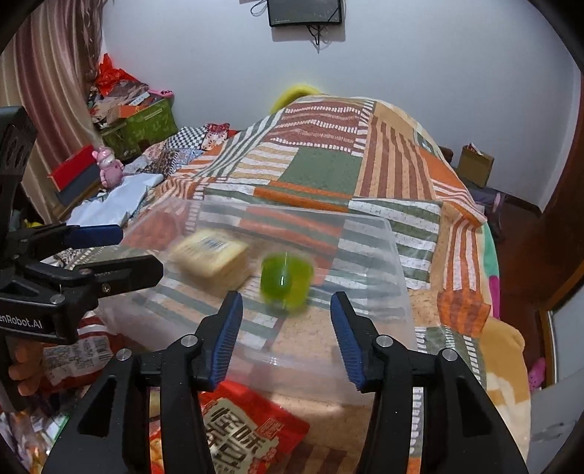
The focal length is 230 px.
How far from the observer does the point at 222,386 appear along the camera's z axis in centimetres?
13.8

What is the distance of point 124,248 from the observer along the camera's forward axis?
0.181m

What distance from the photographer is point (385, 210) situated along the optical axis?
0.250m

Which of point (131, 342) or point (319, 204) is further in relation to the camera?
point (319, 204)

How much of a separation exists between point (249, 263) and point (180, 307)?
86 mm

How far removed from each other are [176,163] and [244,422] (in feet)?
3.097

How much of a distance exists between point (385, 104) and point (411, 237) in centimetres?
42.8

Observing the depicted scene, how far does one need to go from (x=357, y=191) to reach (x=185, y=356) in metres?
0.287

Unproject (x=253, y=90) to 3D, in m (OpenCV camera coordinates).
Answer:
(-0.235, -0.937, 1.224)

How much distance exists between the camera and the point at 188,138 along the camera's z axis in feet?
2.750

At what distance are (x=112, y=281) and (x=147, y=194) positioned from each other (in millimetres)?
739

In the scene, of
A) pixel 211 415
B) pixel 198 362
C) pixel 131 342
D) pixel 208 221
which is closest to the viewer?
pixel 198 362

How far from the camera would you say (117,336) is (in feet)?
0.537

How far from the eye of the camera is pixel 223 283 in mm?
211

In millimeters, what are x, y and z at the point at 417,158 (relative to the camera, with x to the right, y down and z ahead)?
(235, -147, 361)

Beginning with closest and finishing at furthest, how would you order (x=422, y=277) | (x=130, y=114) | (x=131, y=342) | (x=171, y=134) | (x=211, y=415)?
(x=211, y=415) → (x=131, y=342) → (x=422, y=277) → (x=130, y=114) → (x=171, y=134)

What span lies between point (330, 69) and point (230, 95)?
675mm

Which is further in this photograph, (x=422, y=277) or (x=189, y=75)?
(x=189, y=75)

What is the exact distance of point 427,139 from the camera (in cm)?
50.5

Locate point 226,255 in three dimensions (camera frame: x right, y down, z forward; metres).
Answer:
(-0.063, 0.017, 0.215)

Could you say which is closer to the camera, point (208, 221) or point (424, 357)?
point (424, 357)

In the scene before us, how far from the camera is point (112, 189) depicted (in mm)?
723

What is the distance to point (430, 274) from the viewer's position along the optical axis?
0.231 metres
